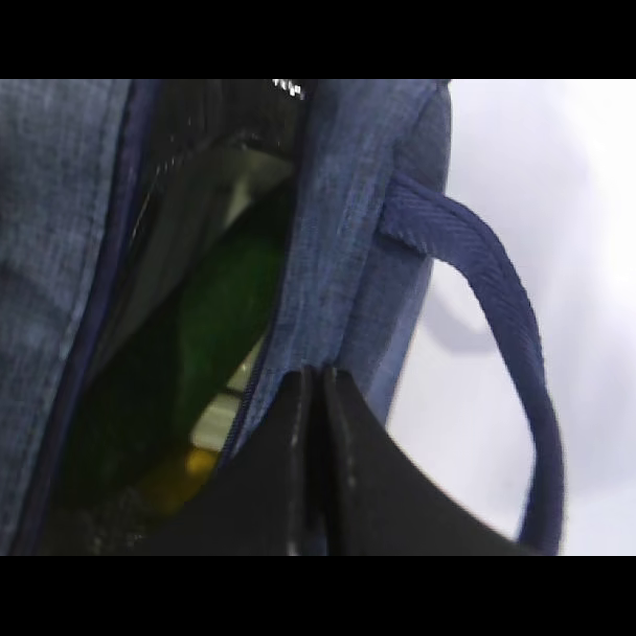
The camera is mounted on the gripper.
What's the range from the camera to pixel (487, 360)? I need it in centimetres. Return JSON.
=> {"answer_cm": 29.4}
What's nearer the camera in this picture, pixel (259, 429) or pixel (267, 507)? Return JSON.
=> {"answer": "pixel (267, 507)"}
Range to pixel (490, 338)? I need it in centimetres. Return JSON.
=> {"answer_cm": 29.6}
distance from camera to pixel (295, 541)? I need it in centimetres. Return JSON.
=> {"answer_cm": 6.1}
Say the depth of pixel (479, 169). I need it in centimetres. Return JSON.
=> {"answer_cm": 31.9}
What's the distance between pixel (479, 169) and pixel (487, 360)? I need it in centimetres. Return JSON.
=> {"answer_cm": 12.0}
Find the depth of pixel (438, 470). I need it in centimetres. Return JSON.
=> {"answer_cm": 28.6}
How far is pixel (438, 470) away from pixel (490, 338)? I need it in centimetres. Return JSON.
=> {"answer_cm": 7.9}
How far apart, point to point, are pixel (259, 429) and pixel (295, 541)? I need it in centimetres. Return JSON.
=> {"answer_cm": 3.1}
